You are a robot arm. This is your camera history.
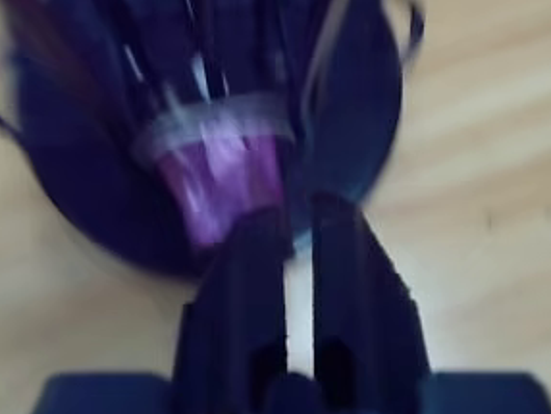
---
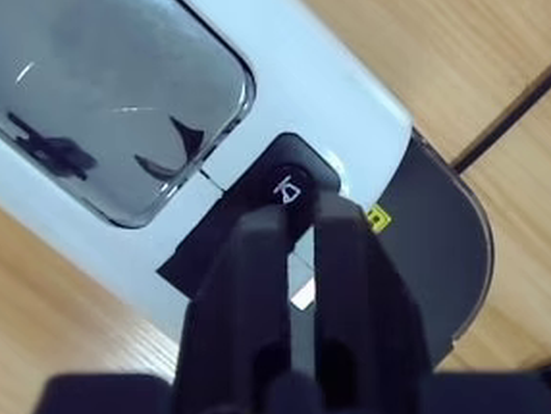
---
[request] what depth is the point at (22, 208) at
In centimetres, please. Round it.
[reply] Approximately 14 centimetres.
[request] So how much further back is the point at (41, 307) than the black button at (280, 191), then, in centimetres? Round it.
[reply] Approximately 23 centimetres.
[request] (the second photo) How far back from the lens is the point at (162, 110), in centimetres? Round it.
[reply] Approximately 13 centimetres.
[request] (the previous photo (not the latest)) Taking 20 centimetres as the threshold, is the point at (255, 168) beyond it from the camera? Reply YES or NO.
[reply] NO.
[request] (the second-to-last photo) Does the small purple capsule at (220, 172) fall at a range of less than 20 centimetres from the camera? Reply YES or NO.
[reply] YES.
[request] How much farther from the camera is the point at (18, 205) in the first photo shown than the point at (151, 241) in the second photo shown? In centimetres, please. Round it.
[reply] 3 centimetres.
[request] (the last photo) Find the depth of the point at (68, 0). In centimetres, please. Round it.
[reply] Approximately 13 centimetres.
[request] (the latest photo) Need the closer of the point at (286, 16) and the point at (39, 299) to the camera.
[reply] The point at (286, 16).
